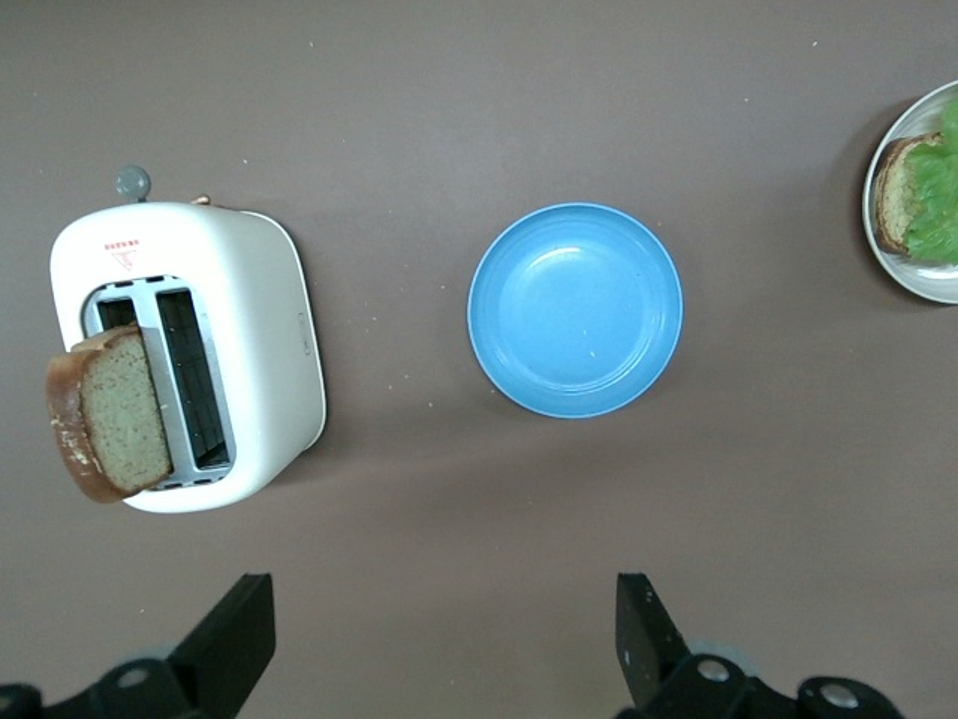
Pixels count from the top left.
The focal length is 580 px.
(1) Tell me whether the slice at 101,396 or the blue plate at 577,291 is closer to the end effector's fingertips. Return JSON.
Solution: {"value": "slice"}
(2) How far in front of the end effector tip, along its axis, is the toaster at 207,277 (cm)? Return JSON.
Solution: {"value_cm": 23.9}
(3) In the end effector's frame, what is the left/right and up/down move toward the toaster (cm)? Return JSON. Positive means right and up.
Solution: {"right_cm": -17.9, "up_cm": 10.2}
